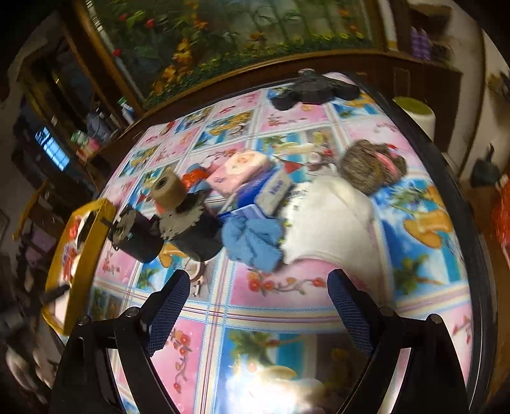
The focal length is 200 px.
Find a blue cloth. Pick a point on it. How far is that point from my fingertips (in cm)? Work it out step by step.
Where the fingertips would meet: pixel (260, 272), depth ≈ 12.9 cm
Blue cloth: pixel (250, 240), depth ≈ 18.0 cm
Ahead = object depth - fingertip depth = 18.0 - 12.9 = 5.1 cm
Right of the fingertips ≈ -0.8 cm
Down from the fingertips ≈ -1.5 cm
Straight-line distance = √(ahead² + right² + down²) = √(5.1² + (-0.8)² + (-1.5)²) = 5.4 cm
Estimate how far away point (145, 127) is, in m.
1.26
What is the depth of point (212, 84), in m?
1.02
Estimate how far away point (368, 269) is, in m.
0.16
